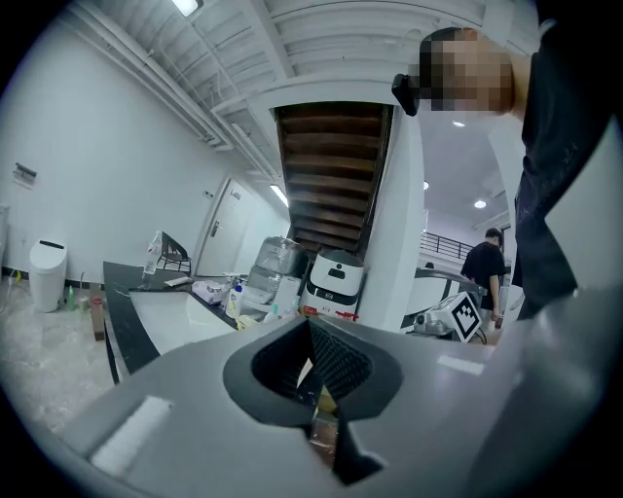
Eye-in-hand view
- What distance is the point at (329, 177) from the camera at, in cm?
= 189.8
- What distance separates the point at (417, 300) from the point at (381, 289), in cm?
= 28.9
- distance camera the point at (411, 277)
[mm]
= 653
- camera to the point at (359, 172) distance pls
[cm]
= 163.9
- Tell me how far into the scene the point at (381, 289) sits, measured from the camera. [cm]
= 92.4
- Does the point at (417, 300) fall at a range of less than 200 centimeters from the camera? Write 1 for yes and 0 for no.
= 1
